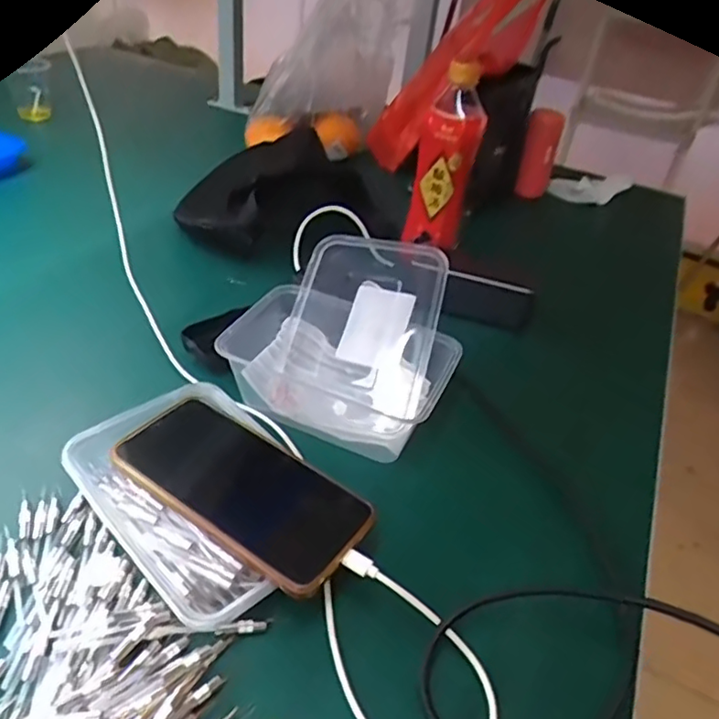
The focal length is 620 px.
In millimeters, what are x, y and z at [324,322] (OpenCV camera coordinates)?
(-31, -33, 556)

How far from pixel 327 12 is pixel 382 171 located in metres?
0.251

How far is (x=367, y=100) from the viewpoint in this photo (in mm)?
947

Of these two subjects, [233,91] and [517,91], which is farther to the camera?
[233,91]

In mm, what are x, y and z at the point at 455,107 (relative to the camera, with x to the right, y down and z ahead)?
(104, -274, 680)

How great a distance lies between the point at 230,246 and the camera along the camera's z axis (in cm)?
69.7

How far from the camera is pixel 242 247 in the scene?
689mm

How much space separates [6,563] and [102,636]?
3.36 inches

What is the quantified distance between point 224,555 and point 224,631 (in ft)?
0.134

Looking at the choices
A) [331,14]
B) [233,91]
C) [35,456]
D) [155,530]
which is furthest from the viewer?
[233,91]

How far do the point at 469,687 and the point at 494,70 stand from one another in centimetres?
88.3

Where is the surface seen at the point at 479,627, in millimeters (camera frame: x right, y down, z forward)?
(69, 155, 360)

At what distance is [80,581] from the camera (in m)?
0.365

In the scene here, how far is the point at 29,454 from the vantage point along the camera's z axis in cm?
45.5

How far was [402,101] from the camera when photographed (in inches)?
36.17

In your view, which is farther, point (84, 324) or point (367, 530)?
point (84, 324)

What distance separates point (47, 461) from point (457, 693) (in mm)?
316

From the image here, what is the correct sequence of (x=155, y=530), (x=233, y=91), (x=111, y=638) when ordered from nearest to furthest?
1. (x=111, y=638)
2. (x=155, y=530)
3. (x=233, y=91)

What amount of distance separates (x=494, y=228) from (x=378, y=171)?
0.228 metres

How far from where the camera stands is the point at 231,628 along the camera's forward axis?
35.2 centimetres

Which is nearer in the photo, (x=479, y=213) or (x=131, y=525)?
(x=131, y=525)

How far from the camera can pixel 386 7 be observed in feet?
2.772

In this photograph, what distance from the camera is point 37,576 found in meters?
0.364
